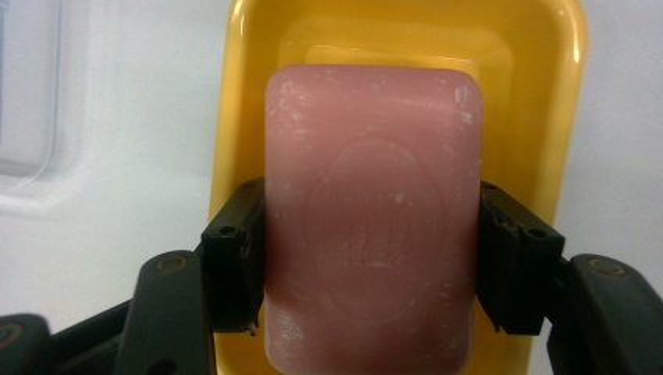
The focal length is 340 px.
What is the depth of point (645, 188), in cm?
11.9
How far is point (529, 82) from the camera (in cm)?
9.7
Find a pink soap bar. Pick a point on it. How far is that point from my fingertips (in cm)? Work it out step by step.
Where the fingertips would meet: pixel (357, 207), depth ≈ 11.2 cm
Pink soap bar: pixel (374, 217), depth ≈ 6.8 cm
Ahead = object depth - fingertip depth = 6.8 - 11.2 = -4.4 cm
Right of the fingertips ≈ 0.0 cm
Down from the fingertips ≈ 0.0 cm
Straight-line distance = √(ahead² + right² + down²) = √((-4.4)² + 0.0² + 0.0²) = 4.4 cm
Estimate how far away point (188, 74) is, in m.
0.134
